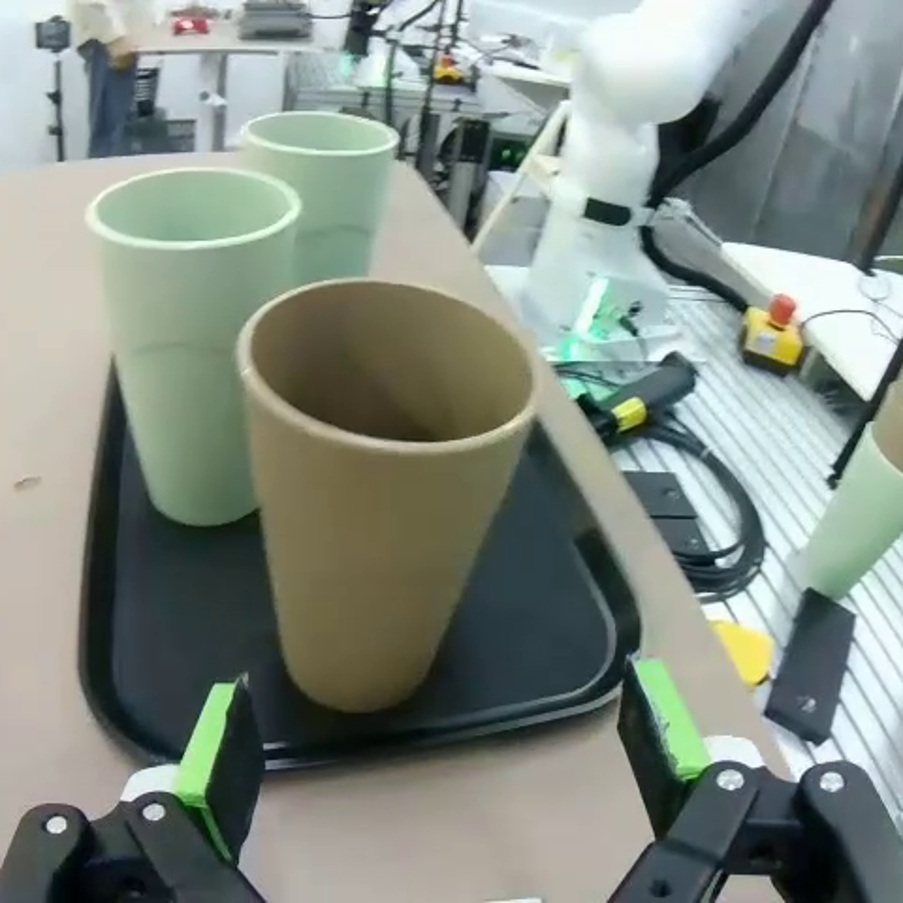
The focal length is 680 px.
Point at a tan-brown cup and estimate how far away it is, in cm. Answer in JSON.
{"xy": [390, 394], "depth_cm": 24.1}
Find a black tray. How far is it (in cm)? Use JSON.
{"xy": [177, 597], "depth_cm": 29.4}
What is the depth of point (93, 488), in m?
0.315
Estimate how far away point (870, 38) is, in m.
2.100
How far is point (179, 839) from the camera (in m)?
0.084
